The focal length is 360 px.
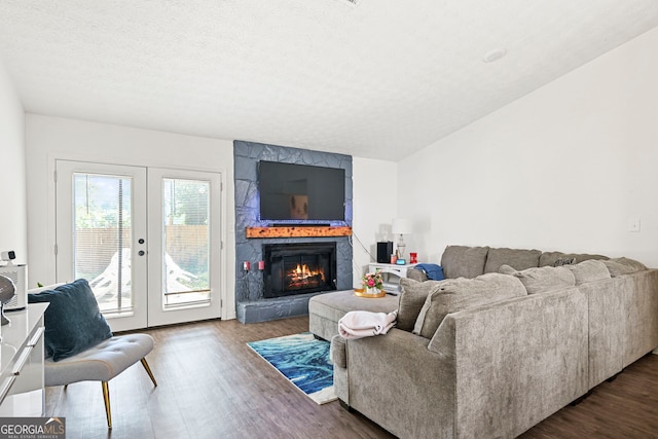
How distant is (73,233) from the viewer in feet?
12.6

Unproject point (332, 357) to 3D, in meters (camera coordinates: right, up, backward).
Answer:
(0.02, -0.93, -2.41)

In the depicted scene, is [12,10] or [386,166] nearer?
[12,10]

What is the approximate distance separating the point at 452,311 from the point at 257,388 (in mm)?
1695

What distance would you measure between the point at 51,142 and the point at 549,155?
18.2 feet

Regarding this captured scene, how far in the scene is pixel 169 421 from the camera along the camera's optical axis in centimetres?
228

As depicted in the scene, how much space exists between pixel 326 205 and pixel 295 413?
11.6 ft

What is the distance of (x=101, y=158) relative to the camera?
396 cm

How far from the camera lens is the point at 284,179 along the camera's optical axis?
5121 mm

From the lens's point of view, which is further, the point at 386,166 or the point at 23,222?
the point at 386,166

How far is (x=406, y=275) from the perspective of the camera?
16.8 feet

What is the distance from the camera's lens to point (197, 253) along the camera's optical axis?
4547 millimetres

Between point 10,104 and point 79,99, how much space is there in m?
0.65

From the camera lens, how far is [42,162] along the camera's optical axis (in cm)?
368

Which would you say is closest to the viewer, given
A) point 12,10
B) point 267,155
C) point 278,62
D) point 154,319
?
point 12,10

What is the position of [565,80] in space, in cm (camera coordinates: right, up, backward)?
(272, 159, -409)

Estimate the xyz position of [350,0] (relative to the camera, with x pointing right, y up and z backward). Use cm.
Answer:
(15, 159, -258)

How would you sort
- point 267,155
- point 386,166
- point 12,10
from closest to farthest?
point 12,10
point 267,155
point 386,166

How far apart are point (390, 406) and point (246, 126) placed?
11.6ft

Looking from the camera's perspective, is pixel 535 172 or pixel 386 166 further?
pixel 386 166

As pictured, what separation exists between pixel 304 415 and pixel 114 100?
3352mm

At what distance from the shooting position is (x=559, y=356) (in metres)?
2.23

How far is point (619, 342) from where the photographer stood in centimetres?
284
